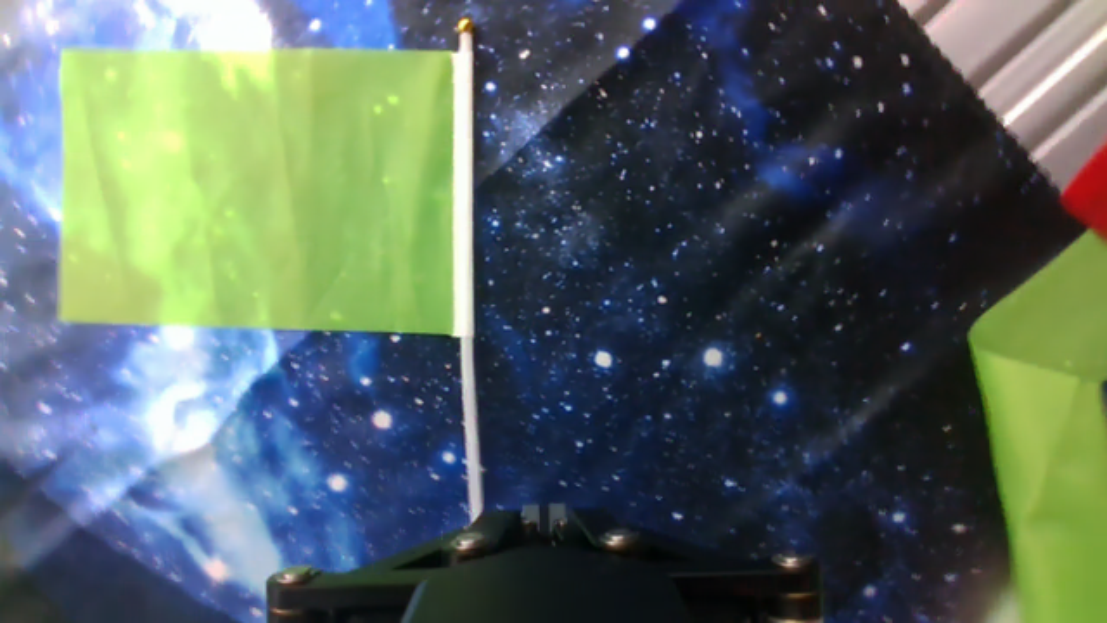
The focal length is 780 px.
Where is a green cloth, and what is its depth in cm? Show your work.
Pixel: (260, 191)
Edges: (65, 189), (451, 192)
Apparent size = √((451 − 65)² + (192 − 189)²) = 386 px
Physical size ≈ 19.3 cm
Depth = focal length × physical size / apparent size = 780 × 19.3 / 386 = 39.0 cm
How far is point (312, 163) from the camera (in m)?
0.39
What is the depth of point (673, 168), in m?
0.38
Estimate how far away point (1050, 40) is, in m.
0.37
